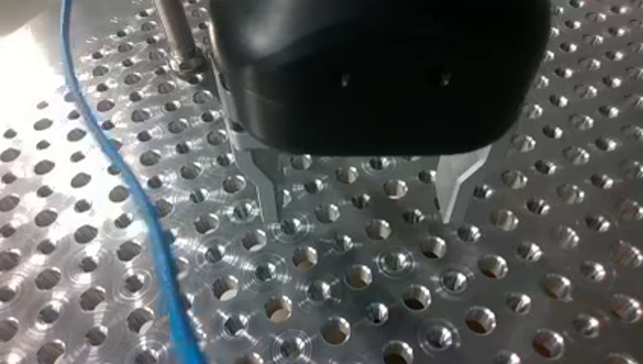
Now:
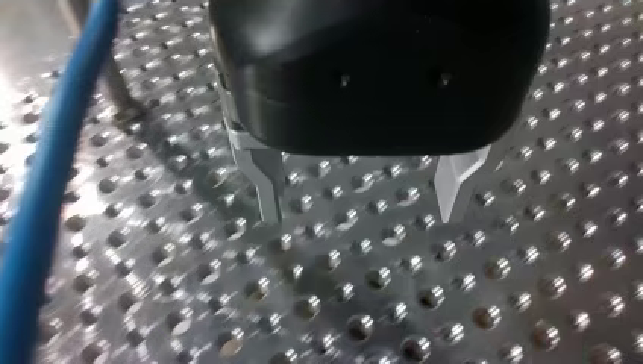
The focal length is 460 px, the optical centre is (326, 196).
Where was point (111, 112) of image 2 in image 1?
[176, 62]
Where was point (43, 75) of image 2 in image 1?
[109, 34]
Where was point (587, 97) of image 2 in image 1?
out of view
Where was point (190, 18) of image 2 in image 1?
out of view
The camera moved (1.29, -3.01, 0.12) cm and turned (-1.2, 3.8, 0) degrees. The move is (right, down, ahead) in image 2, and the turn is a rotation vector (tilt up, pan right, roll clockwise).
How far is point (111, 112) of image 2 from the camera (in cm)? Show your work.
Same point in image 1: (176, 62)
Lens distortion: small
With the camera's turn undone = (176, 62) rotated by (1.2, -3.8, 0) degrees = (140, 48)
Disparity in y = 48 - 112 = -64 px
Pixels from centre = 48 - 196 = -148 px
Depth = (focal length · move down - pixels from centre · move ahead) / disparity = (460 · (-3.01) - (-148) · 0.12) / (-64) = (-1384.6 - (-17.76)) / (-64) = -1366.84 / (-64) = 21.4 cm
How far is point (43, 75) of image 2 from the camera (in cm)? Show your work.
Same point in image 1: (109, 34)
Lens distortion: small
With the camera's turn undone = (109, 34) rotated by (1.2, -3.8, 0) degrees = (69, 17)
Disparity in y = 17 - 75 = -58 px
Pixels from centre = 17 - 196 = -179 px
Depth = (focal length · move down - pixels from centre · move ahead) / disparity = (460 · (-3.01) - (-179) · 0.12) / (-58) = (-1384.6 - (-21.48)) / (-58) = -1363.12 / (-58) = 23.5 cm
